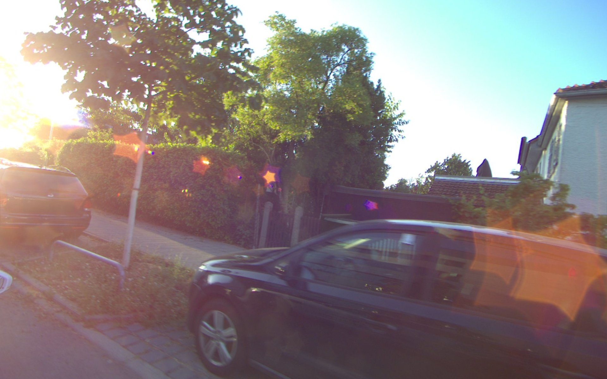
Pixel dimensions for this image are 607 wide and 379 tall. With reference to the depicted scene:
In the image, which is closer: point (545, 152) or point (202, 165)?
point (202, 165)

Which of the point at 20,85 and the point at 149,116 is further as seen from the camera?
the point at 20,85

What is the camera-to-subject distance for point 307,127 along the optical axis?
27.4 feet

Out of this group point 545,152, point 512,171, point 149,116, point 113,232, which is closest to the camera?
point 149,116

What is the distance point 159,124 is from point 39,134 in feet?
94.2

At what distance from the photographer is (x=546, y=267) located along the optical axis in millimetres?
1609

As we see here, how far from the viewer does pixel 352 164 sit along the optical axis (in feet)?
33.0

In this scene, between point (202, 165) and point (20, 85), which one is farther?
point (20, 85)

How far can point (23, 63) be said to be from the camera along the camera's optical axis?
404 cm

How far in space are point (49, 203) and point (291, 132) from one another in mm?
5039

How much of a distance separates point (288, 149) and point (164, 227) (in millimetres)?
4721

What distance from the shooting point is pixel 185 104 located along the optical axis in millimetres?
4468

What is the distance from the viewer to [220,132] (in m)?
5.09

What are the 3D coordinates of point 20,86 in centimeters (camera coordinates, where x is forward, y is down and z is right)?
(1053, -362, -962)

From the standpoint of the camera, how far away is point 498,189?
14.6 meters

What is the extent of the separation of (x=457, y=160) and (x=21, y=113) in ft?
122

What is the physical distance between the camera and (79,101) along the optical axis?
400cm

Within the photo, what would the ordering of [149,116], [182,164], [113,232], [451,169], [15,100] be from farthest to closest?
1. [451,169]
2. [15,100]
3. [182,164]
4. [113,232]
5. [149,116]

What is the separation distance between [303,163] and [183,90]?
5.34 meters

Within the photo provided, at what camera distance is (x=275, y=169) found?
8870 millimetres

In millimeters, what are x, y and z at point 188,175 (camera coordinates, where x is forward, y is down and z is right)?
(8932, -634, -3335)

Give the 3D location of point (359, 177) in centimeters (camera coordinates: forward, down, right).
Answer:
(1356, -85, 238)

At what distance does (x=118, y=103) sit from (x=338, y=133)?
5.68 m
